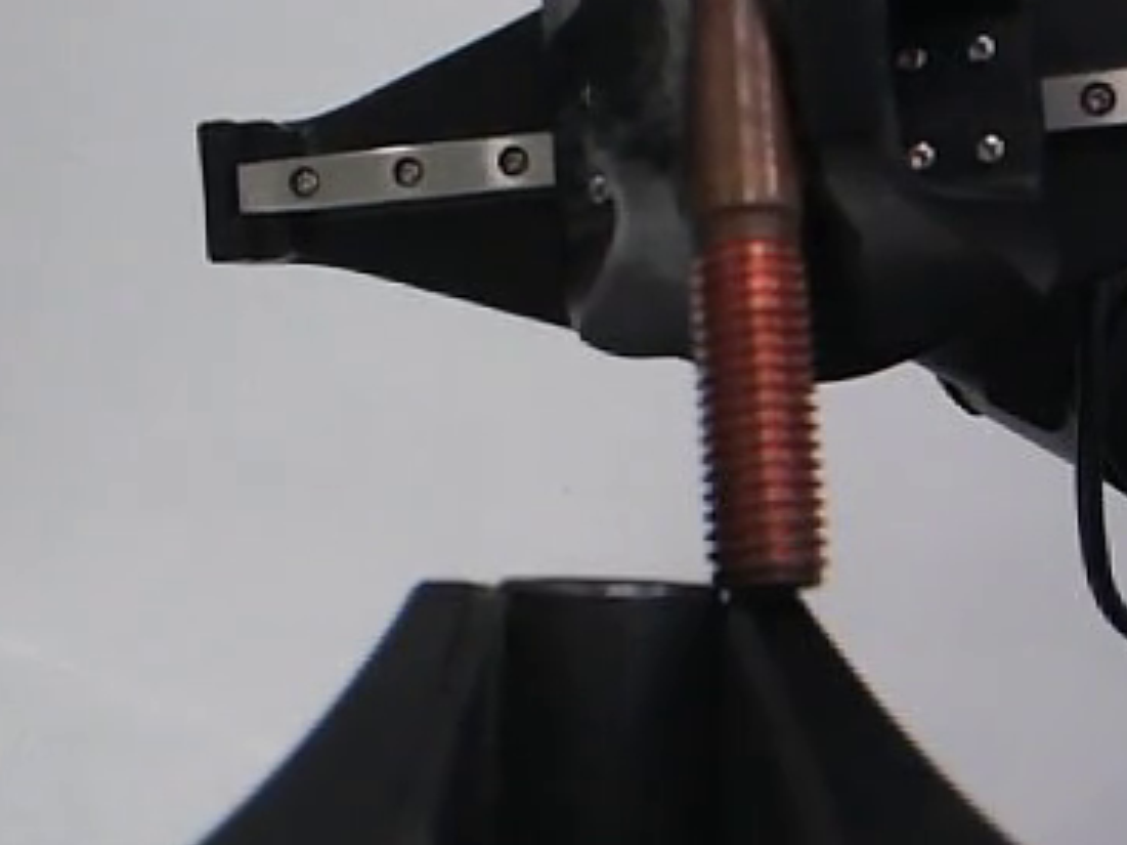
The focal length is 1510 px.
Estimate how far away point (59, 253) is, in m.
0.77
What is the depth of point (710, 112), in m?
0.12
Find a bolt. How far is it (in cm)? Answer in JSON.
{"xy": [741, 241], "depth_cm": 12.2}
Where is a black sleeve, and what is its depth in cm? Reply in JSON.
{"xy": [603, 806], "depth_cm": 10.2}
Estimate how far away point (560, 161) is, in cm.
20.3
